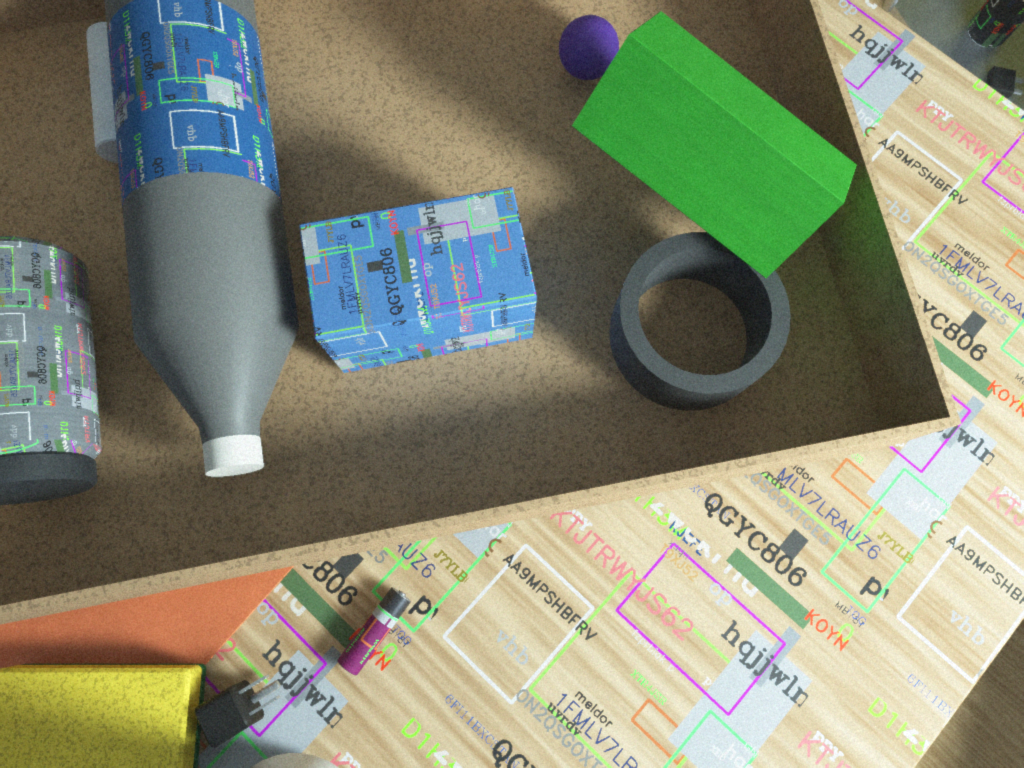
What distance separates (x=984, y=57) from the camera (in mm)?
1287

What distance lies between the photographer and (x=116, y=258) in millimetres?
494

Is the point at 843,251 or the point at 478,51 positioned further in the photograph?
the point at 478,51

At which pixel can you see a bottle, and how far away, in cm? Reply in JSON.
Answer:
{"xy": [202, 214], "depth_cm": 40.8}

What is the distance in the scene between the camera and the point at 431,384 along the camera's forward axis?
0.476 m

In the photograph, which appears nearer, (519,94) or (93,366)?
(93,366)

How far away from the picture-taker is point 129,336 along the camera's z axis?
0.482m

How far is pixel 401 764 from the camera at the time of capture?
43.0 centimetres

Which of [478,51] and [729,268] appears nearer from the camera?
[729,268]

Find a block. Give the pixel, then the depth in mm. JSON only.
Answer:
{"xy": [714, 144], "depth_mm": 402}

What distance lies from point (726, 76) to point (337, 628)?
0.378 m

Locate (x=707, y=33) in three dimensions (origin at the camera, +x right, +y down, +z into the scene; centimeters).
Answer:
(13.6, -24.4, 53.6)

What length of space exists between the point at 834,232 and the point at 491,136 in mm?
230

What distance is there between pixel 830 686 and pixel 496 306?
289 mm

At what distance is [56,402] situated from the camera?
41.0 centimetres

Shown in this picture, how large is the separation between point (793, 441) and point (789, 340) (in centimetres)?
6.4

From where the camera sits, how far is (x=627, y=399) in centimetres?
47.4

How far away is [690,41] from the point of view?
1.380 ft

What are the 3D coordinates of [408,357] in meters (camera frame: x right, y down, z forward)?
(-0.063, -0.016, 0.471)
